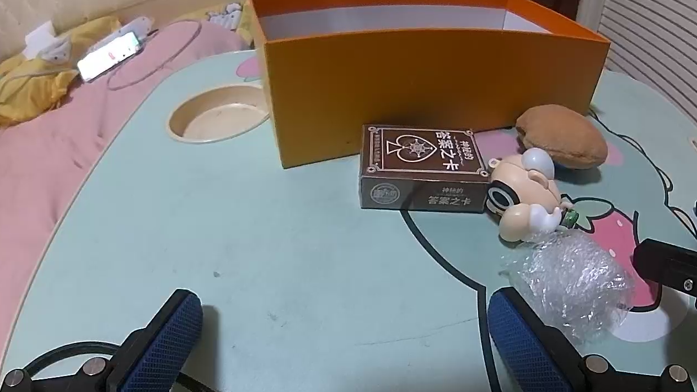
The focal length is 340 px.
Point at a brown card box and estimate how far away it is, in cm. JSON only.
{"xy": [421, 167], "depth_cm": 13.5}
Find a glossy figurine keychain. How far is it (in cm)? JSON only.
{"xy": [525, 195], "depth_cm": 12.0}
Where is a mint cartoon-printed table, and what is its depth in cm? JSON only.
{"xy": [263, 250], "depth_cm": 13.1}
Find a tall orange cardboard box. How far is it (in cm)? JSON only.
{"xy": [429, 96], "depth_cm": 16.1}
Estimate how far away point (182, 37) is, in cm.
54.9
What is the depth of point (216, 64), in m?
0.277
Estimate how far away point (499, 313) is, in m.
0.095
